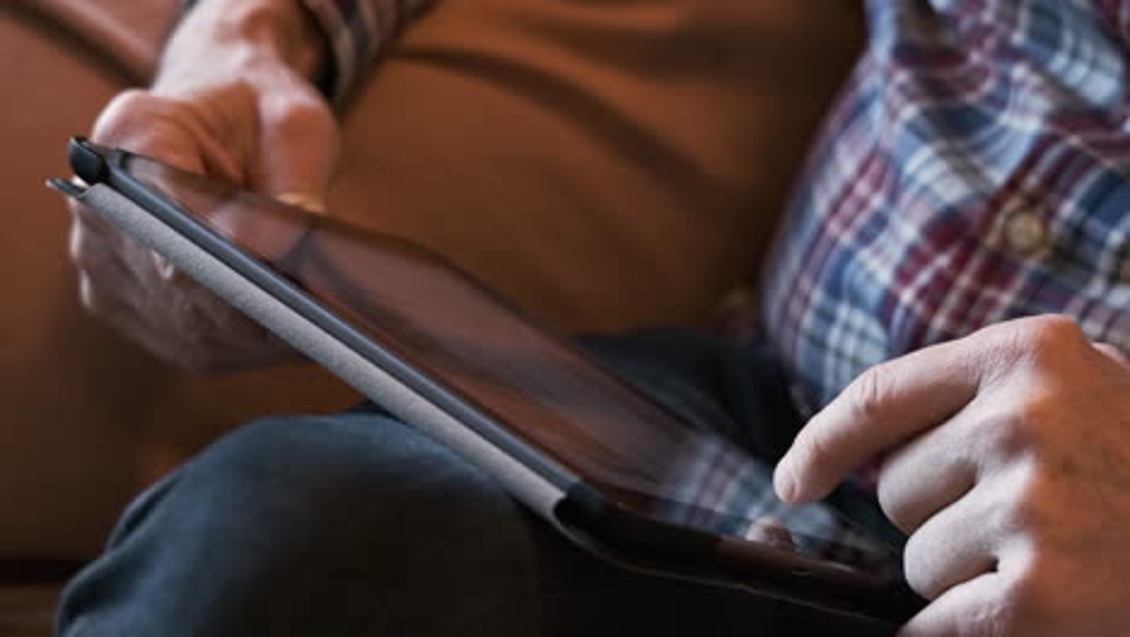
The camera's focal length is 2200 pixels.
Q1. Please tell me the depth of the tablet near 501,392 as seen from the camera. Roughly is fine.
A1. about 0.65 m

